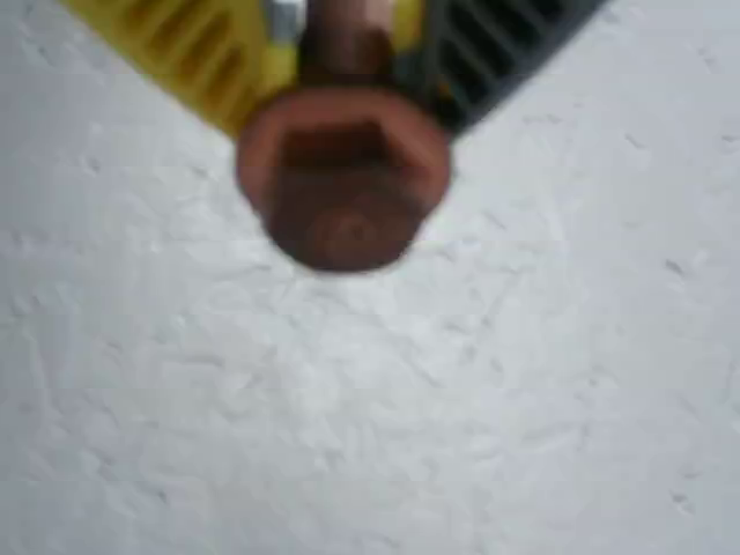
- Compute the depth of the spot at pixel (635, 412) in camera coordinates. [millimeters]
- 240 mm
